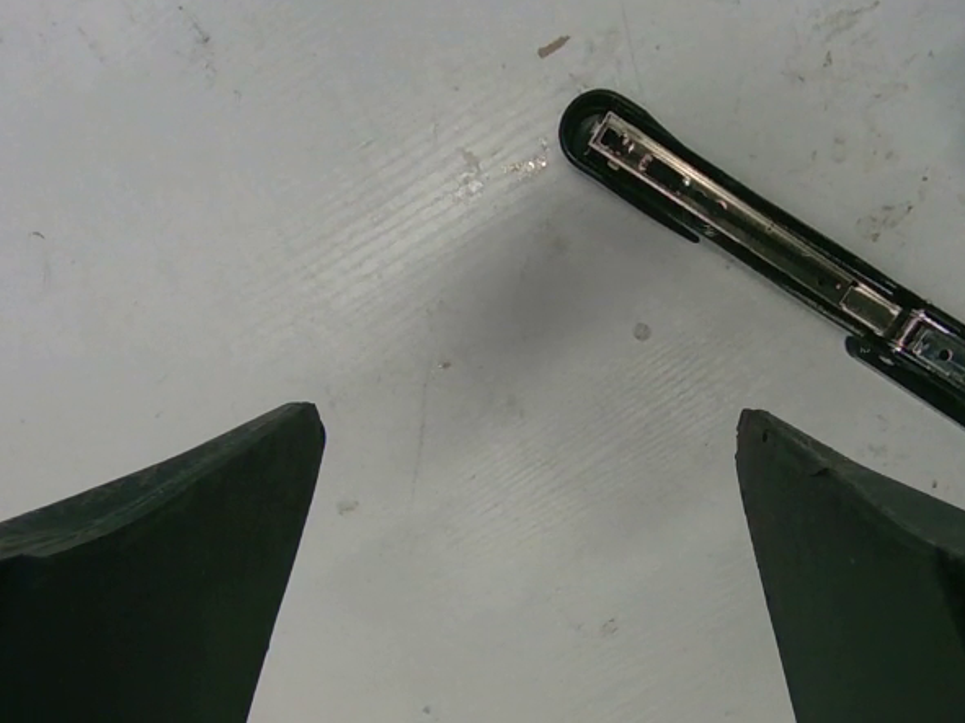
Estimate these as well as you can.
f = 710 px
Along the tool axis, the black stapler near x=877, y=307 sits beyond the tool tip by 0.087 metres.
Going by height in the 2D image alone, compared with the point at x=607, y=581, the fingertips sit higher.
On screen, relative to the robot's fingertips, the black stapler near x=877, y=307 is higher.
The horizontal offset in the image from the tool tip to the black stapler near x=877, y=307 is 0.120 metres to the right.
